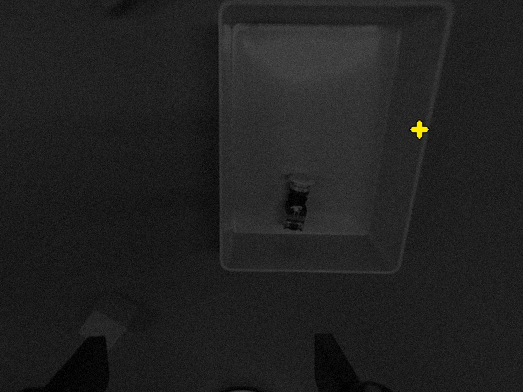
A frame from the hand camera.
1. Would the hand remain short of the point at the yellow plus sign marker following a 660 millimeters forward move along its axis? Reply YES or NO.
NO.
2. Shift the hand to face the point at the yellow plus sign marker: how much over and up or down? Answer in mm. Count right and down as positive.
(233, -128)
